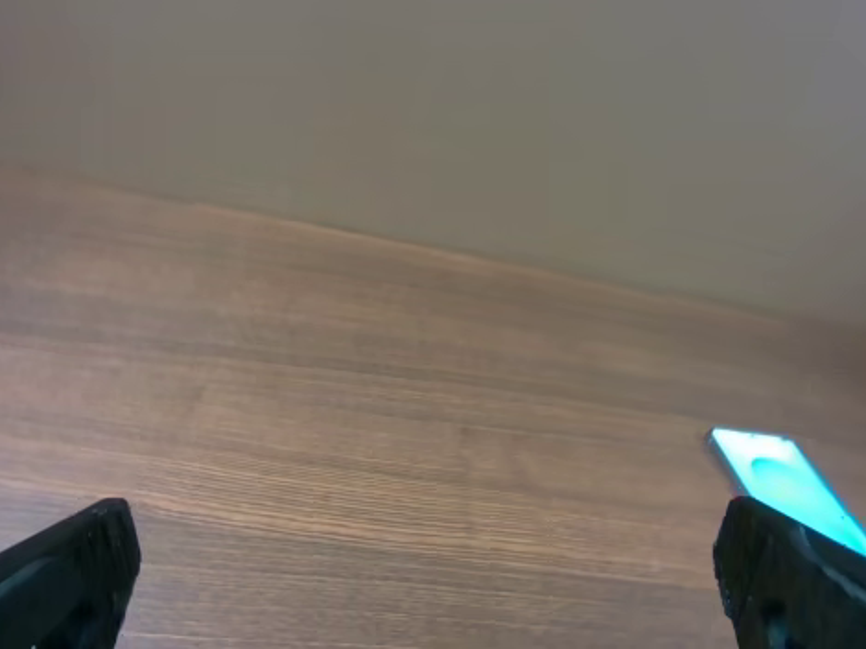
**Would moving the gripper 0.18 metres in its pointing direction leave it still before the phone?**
yes

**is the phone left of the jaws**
no

